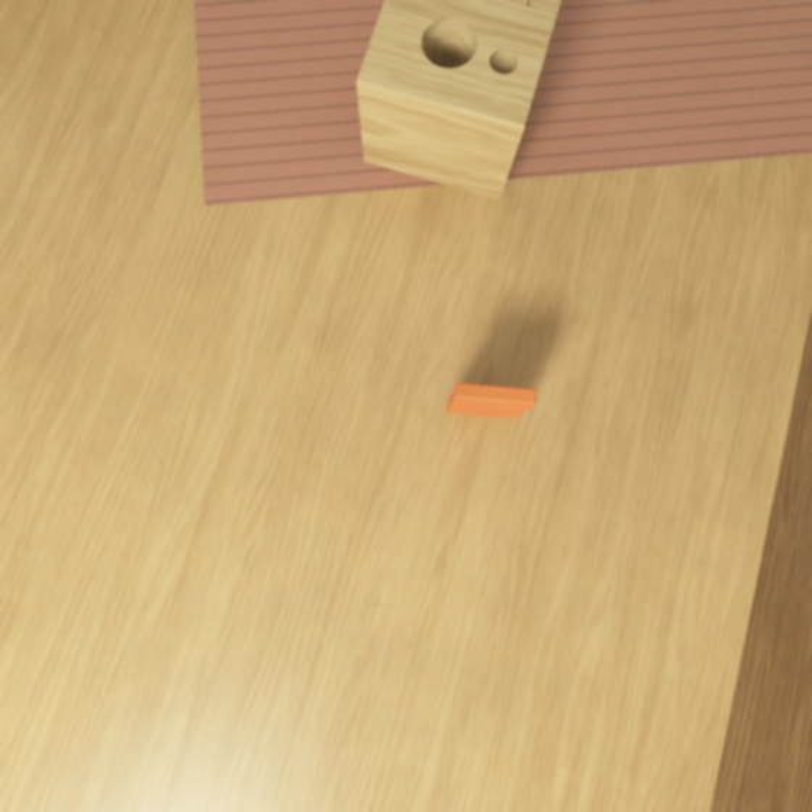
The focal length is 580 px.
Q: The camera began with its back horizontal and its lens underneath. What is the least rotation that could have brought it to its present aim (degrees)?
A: 9 degrees
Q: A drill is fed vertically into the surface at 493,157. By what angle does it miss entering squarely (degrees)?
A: 90 degrees
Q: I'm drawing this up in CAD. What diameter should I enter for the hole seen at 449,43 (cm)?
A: 2.9cm
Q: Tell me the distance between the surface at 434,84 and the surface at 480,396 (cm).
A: 16.2cm
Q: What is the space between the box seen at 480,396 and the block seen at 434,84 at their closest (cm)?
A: 13.1cm
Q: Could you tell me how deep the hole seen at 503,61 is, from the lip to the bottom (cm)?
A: 1.3cm
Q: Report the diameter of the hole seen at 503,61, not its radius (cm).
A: 1.5cm
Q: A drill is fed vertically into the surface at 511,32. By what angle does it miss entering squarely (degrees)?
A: 0 degrees
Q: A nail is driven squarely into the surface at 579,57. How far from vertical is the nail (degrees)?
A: 0 degrees
